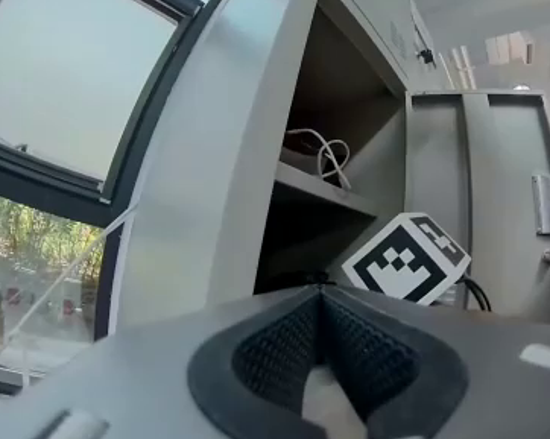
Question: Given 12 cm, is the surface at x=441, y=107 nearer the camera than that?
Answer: Nope.

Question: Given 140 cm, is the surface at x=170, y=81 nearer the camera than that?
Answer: Yep.

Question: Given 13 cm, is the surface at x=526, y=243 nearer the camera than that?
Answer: Nope.

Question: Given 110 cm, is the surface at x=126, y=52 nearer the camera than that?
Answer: Yep.

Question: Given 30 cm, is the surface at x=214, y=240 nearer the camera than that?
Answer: Yep.

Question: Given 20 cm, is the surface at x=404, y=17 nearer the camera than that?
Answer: Nope.

